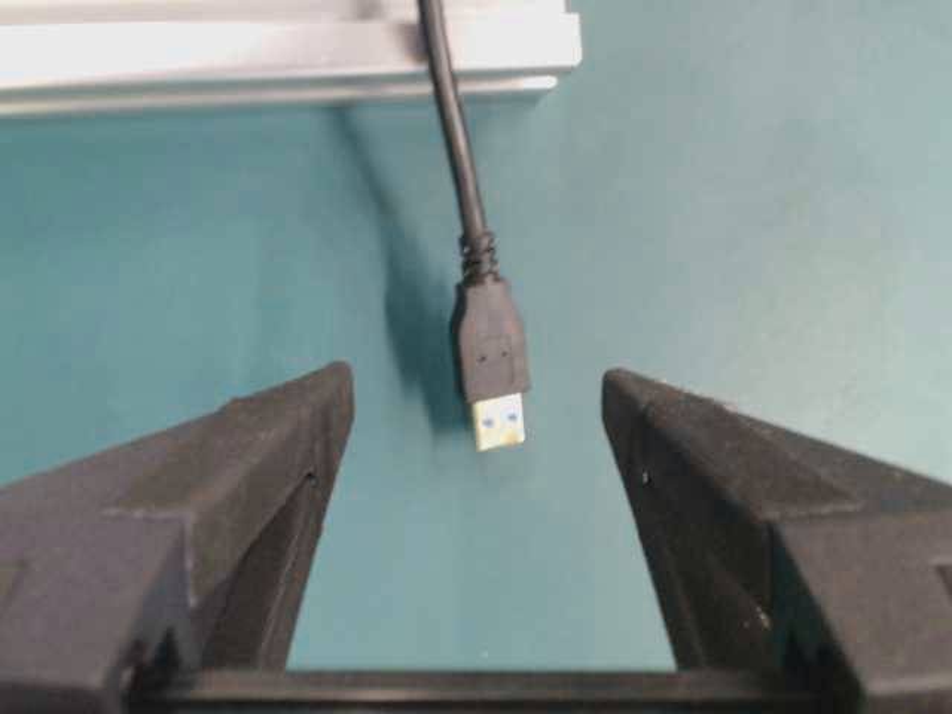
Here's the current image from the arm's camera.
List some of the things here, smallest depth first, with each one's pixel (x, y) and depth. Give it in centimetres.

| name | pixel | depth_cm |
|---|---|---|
| silver aluminum profile | [58, 57] | 19.2 |
| black USB cable | [487, 325] | 21.2 |

